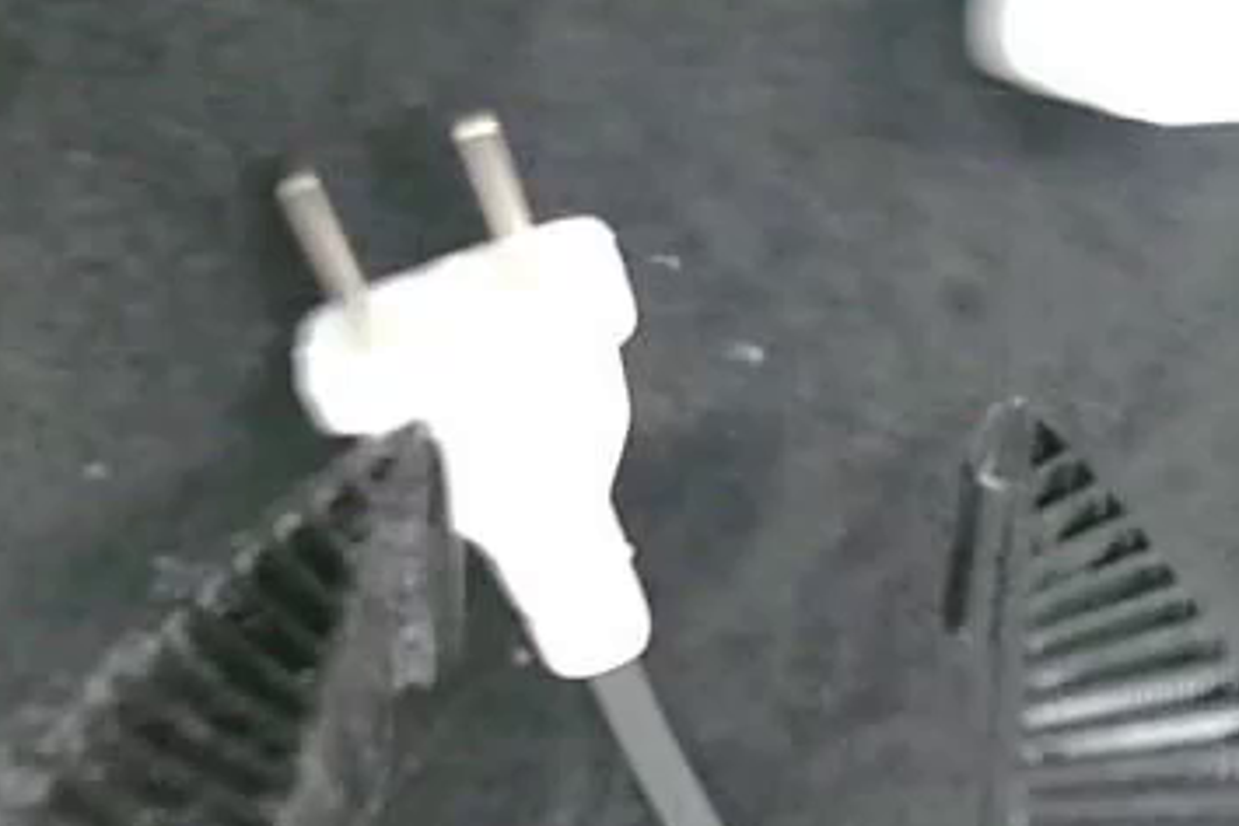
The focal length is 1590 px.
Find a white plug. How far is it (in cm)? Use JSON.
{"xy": [491, 344], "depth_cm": 11.6}
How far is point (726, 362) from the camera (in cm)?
13.1
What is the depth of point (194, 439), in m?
0.12
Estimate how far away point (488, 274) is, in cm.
11.6
